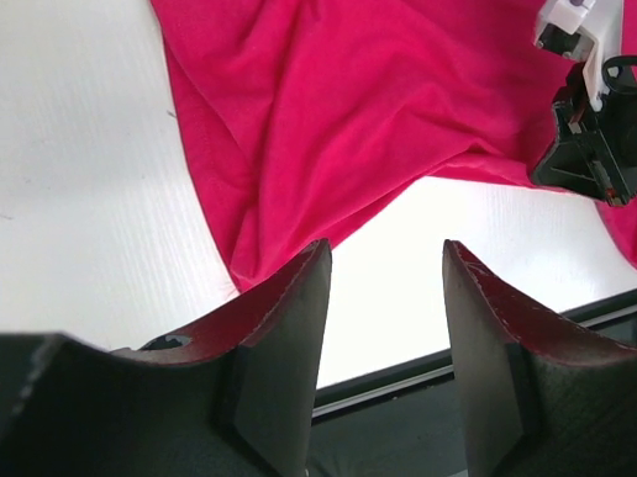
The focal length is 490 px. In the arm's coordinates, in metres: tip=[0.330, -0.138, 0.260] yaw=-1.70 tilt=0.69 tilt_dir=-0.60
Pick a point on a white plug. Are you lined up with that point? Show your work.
White plug: pixel (582, 19)
Going straight down, the gripper lands at: (281, 133)
Gap right in the image ≈ 0.170 m
Gap up in the image ≈ 0.078 m
Image right, in the arm's axes = (cos(yaw), sin(yaw)) = (cos(-1.70), sin(-1.70)) = (-0.129, -0.992)
Image up, in the arm's axes = (-sin(yaw), cos(yaw)) = (0.992, -0.129)
Move = gap right × image right + gap up × image up = 0.170 × (-0.129, -0.992) + 0.078 × (0.992, -0.129) = (0.055, -0.179) m
Target = tip + move = (0.330, -0.138) + (0.055, -0.179) = (0.385, -0.317) m
Length of the move = √(0.055² + (-0.179)²) = 0.187 m
Lined up (within 0.02 m)? 0.187 ≥ 0.02, so no
